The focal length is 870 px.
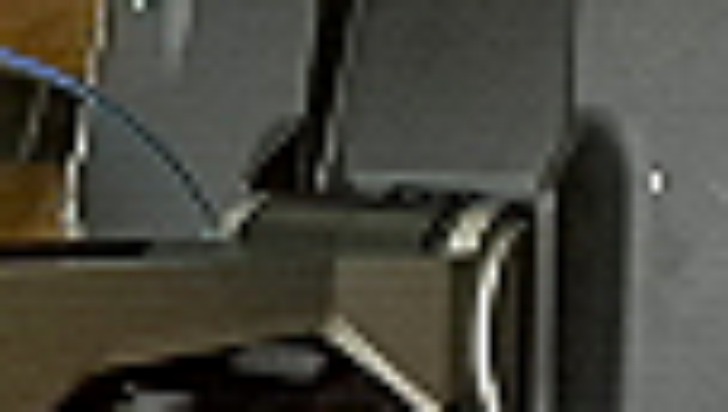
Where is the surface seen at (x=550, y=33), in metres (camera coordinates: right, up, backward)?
(0.120, 0.111, -0.541)

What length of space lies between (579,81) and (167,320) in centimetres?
29.7

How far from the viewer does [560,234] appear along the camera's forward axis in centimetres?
46.0

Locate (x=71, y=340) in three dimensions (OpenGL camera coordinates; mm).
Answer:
(-79, -36, -245)

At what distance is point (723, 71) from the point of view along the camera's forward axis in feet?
1.475

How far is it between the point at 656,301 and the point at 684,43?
142 millimetres

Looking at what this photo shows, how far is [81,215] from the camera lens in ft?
2.302

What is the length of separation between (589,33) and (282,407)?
10.86 inches

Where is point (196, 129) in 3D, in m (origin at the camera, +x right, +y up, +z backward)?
(-0.124, 0.058, -0.652)

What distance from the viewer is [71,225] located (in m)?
0.687

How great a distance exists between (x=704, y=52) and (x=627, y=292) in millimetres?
136

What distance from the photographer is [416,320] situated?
396mm

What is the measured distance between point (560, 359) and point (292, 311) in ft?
0.607

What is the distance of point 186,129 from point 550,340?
0.337 meters

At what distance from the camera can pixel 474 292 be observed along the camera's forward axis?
0.416 m

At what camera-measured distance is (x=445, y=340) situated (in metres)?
0.407

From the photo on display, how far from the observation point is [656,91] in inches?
18.30

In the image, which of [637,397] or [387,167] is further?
[387,167]

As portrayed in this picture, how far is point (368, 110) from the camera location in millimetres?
610
